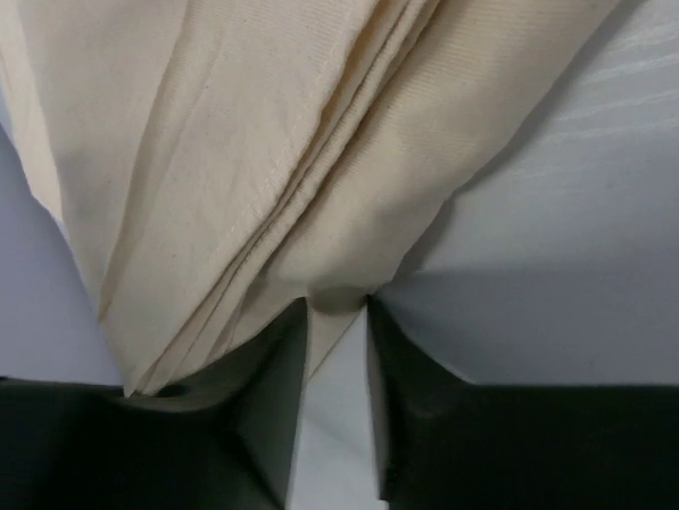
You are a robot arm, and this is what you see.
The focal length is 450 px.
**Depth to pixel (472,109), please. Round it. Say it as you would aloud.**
Eight centimetres.

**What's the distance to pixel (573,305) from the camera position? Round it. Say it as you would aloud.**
Nine centimetres.

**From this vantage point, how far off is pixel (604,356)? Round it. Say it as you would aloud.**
Nine centimetres.

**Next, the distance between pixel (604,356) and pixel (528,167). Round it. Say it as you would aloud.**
Four centimetres.

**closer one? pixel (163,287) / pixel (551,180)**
Pixel (551,180).

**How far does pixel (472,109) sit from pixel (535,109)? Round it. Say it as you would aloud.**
One centimetre.

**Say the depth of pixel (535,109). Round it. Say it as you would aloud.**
Eight centimetres.

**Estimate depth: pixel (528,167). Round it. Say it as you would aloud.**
Eight centimetres.

